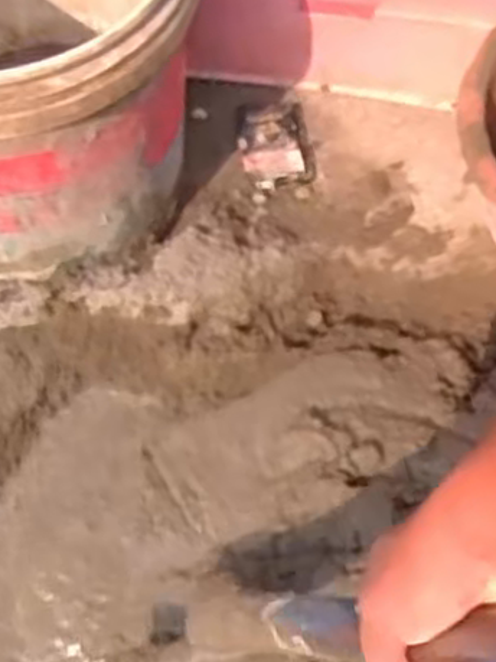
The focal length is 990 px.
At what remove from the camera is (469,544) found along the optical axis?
0.479 m

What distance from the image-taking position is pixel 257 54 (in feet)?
3.346

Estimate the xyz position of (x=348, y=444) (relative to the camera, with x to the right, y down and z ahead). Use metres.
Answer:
(0.081, 0.091, 0.836)

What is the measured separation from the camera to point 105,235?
873 mm

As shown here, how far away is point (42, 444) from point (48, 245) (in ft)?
0.579

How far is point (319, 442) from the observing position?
840 mm

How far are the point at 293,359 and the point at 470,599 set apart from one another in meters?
0.420

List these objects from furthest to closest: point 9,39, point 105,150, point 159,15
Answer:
point 9,39, point 105,150, point 159,15

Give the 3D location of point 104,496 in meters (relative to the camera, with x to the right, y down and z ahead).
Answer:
(-0.123, 0.139, 0.859)

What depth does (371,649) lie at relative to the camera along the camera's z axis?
0.516 metres

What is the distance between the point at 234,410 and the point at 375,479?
5.51 inches

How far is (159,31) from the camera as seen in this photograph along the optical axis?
2.159 feet

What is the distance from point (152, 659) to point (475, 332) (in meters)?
0.418

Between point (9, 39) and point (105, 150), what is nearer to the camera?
point (105, 150)

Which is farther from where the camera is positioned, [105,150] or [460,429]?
[460,429]

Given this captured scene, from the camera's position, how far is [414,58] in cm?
97.6

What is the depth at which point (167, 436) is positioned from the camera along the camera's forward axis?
2.861 feet

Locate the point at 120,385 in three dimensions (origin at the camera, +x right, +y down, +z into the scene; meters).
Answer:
(-0.116, 0.048, 0.895)

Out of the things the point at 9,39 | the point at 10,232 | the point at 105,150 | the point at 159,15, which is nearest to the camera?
the point at 159,15

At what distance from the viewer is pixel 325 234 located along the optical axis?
990 millimetres

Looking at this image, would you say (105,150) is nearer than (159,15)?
No

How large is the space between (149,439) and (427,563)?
1.370ft

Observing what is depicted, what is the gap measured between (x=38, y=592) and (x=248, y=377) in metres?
0.250
